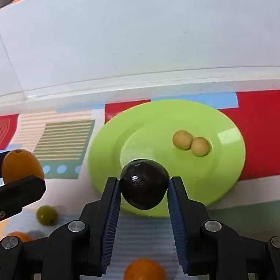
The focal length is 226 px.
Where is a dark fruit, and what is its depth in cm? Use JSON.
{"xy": [145, 188], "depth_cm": 11.2}
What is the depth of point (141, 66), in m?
0.387
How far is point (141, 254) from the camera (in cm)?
21.0
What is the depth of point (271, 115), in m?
0.339
